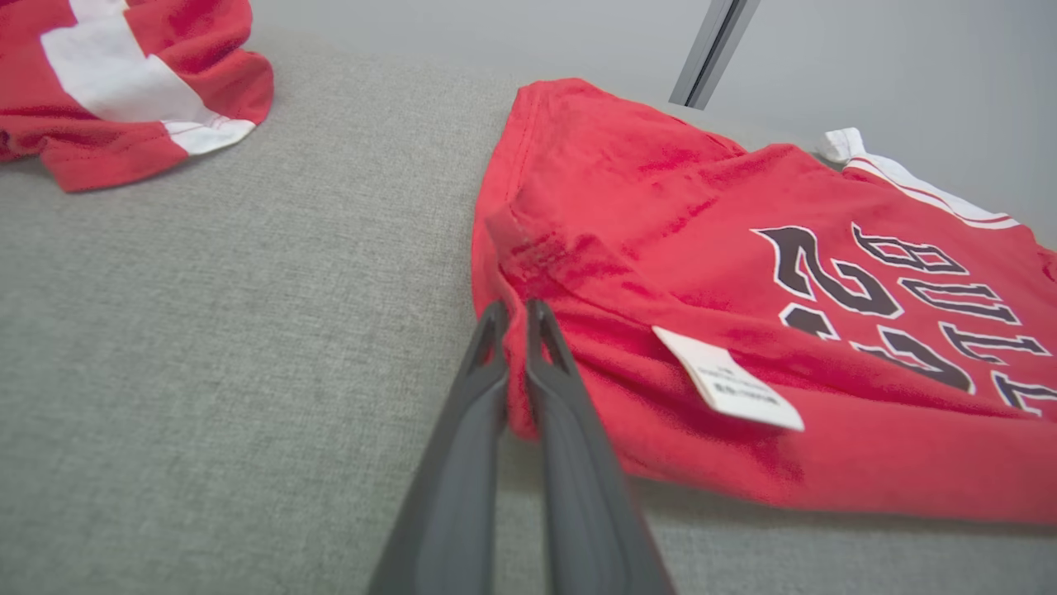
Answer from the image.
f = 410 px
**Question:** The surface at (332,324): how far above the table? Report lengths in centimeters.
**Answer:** It's 0.0 cm up.

